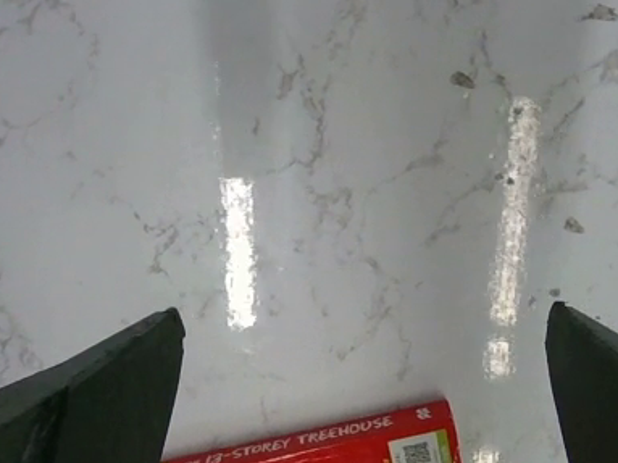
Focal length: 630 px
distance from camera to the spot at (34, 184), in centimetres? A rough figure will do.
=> 27
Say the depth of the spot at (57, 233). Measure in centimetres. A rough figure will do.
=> 28
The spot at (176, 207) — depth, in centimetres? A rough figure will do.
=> 28
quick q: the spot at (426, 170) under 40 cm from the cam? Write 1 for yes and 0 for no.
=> 1
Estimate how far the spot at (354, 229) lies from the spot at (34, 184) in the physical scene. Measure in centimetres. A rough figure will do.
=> 14
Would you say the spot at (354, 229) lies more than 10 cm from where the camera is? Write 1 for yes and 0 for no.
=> 1
